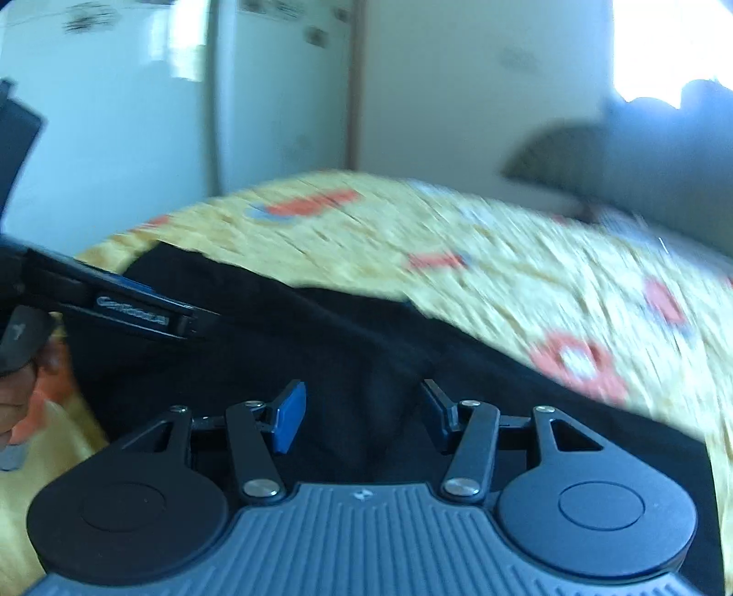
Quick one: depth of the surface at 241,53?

About 89.8 cm

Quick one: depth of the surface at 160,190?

About 89.4 cm

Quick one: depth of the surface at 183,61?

About 74.4 cm

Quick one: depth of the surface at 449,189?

About 145.9 cm

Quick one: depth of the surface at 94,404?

About 18.1 cm

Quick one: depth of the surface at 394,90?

About 136.5 cm

